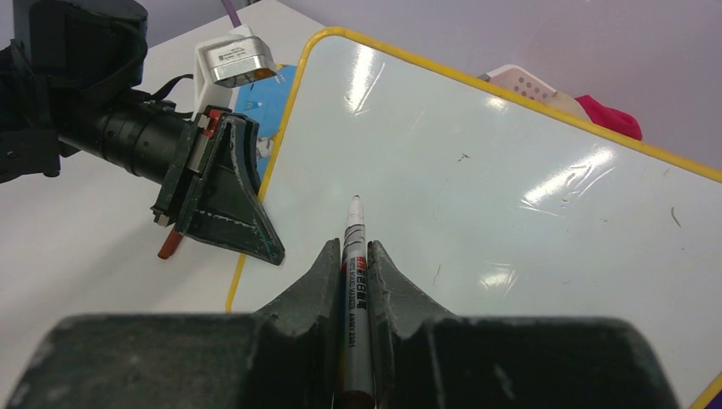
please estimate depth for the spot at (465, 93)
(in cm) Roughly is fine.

24 cm

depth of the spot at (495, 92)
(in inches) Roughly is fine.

9 in

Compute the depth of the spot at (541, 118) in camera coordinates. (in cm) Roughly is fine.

23 cm

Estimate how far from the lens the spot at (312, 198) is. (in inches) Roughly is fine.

12 in

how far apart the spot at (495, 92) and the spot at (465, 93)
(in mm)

19 mm

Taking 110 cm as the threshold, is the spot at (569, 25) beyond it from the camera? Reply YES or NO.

NO

